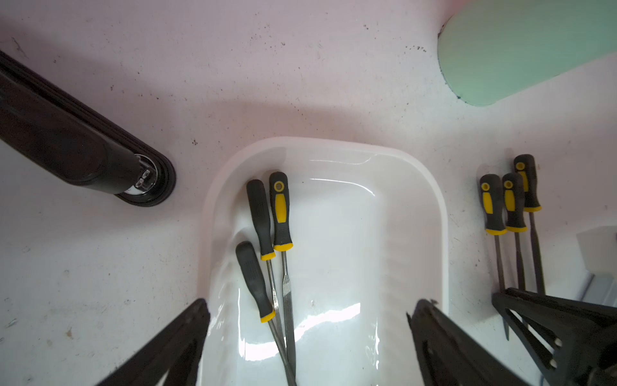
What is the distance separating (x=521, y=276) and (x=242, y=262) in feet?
1.006

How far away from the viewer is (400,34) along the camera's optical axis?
0.231 m

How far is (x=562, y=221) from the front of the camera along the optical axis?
269 millimetres

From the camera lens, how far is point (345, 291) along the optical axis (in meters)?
0.203

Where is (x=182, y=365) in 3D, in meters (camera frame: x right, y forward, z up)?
(-0.047, 0.080, -0.061)

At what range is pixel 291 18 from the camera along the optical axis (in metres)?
0.206

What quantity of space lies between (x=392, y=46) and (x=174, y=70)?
21.3cm

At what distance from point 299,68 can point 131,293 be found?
0.227m

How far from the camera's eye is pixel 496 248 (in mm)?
239

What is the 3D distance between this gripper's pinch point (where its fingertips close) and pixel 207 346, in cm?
8.6

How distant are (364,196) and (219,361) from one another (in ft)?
0.576

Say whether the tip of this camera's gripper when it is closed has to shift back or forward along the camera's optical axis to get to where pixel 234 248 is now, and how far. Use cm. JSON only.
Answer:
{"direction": "forward", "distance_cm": 8.7}

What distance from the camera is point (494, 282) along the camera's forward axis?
24.2 cm

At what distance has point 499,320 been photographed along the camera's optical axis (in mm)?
241

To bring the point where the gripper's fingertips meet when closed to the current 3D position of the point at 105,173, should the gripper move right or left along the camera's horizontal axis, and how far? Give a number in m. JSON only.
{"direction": "left", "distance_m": 0.110}

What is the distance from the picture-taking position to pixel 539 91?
0.272 m

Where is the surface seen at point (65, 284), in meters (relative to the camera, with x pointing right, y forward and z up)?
(-0.180, 0.159, -0.065)

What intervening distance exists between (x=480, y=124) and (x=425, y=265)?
18.2cm

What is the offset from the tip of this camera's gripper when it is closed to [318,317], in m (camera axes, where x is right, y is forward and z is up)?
(0.008, 0.102, -0.059)

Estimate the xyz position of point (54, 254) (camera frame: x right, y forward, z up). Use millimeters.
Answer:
(-188, 158, -45)

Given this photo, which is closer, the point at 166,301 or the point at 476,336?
the point at 166,301

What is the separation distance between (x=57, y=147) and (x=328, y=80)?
19.6cm

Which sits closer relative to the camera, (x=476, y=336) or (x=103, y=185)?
(x=103, y=185)

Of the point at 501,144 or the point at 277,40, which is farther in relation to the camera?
the point at 501,144

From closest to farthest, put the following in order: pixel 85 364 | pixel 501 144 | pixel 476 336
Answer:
pixel 85 364 < pixel 476 336 < pixel 501 144

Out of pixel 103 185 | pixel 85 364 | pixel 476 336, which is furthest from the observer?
pixel 476 336

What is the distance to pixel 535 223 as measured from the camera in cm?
26.0
